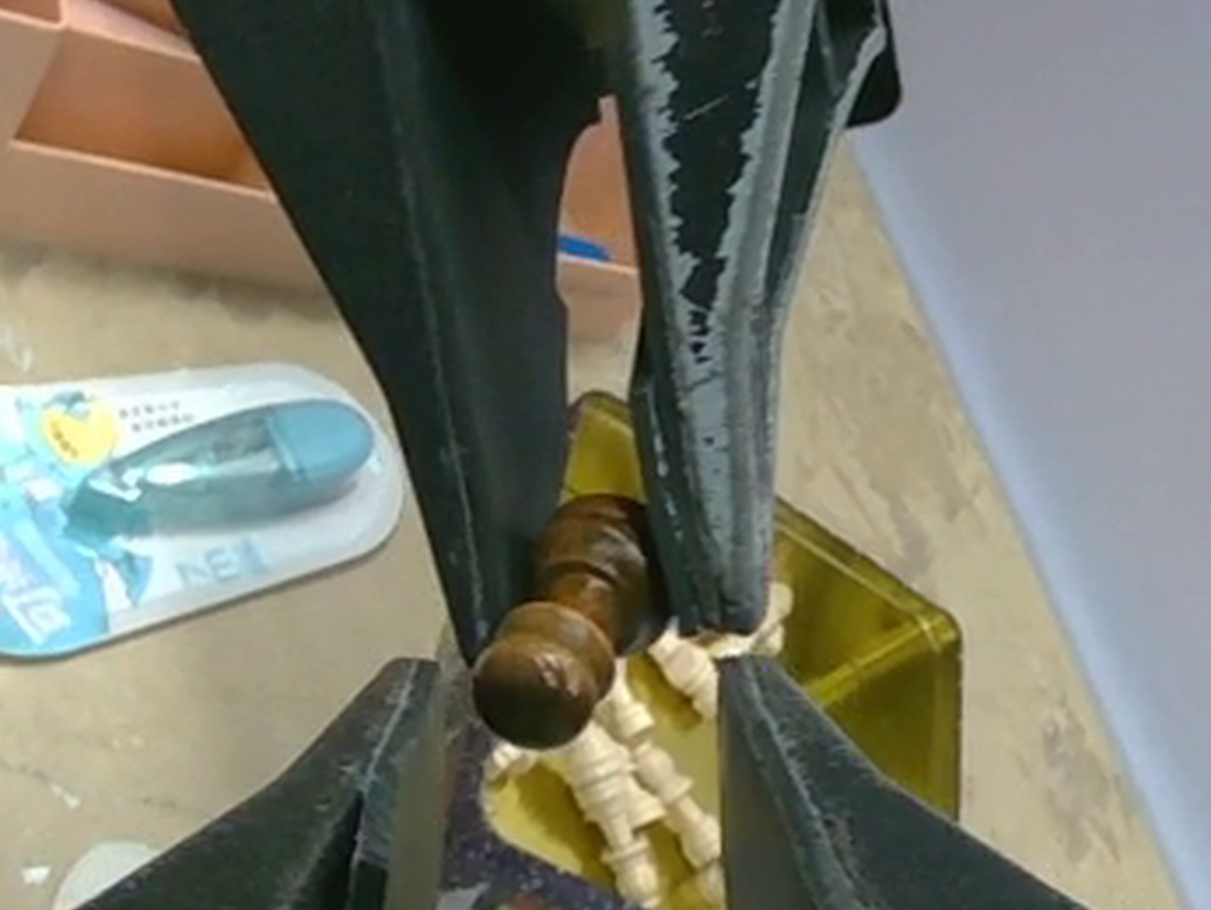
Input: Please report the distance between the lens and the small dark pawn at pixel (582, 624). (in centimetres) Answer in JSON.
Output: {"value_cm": 14}
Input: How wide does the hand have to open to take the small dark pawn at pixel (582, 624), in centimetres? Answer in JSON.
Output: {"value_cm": 1}
